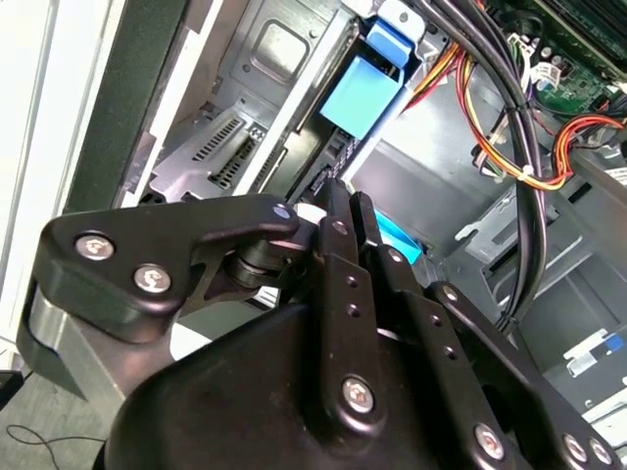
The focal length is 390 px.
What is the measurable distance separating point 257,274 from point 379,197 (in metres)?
0.248

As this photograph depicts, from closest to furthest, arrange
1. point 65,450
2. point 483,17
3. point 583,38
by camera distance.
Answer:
point 483,17, point 583,38, point 65,450

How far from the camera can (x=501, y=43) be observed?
0.206 m

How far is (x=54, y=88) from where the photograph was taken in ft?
1.066

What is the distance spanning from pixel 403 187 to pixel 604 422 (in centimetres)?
20.9

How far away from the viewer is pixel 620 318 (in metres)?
0.232

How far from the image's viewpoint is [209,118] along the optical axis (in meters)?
0.278

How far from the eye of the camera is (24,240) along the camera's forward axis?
0.415 metres

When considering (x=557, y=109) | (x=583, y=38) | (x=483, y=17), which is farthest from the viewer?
(x=557, y=109)

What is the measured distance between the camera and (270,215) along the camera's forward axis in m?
0.110

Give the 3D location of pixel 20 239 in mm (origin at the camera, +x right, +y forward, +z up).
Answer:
(-317, 415, -7)

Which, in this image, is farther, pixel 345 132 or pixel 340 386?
pixel 345 132

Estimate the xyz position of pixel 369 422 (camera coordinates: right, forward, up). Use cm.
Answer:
(0.9, 6.1, -3.0)

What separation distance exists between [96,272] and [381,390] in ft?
0.176

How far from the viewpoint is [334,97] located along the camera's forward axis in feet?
0.495

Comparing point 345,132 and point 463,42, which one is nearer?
point 345,132

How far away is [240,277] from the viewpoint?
0.109 m

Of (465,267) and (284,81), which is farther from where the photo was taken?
(465,267)

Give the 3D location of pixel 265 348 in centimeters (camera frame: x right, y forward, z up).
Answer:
(-0.9, 7.4, -2.2)

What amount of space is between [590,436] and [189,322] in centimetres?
16.9

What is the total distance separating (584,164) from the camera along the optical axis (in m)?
0.253

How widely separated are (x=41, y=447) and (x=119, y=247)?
9.875 feet
